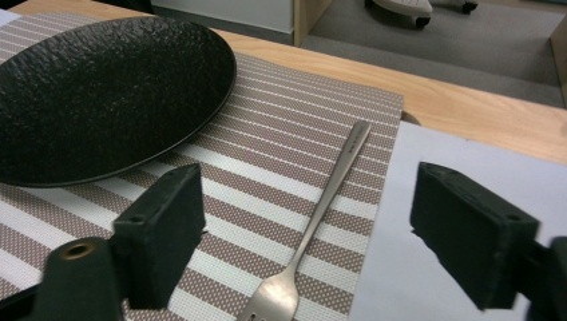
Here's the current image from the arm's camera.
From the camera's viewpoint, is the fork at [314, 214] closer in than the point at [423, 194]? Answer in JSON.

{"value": false}

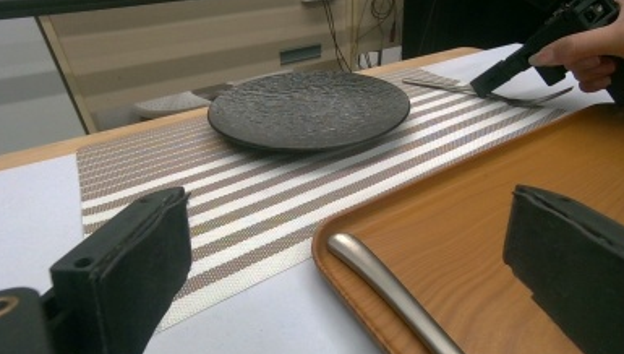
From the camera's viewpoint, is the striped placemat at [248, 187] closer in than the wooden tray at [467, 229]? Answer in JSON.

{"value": false}

